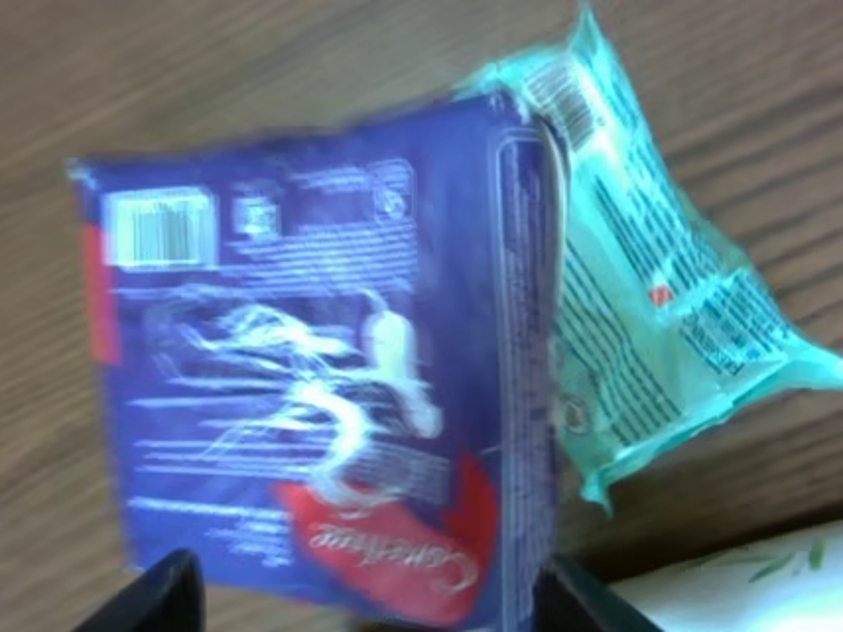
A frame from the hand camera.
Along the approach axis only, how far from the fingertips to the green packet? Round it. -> around 3 inches
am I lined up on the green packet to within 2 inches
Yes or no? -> no
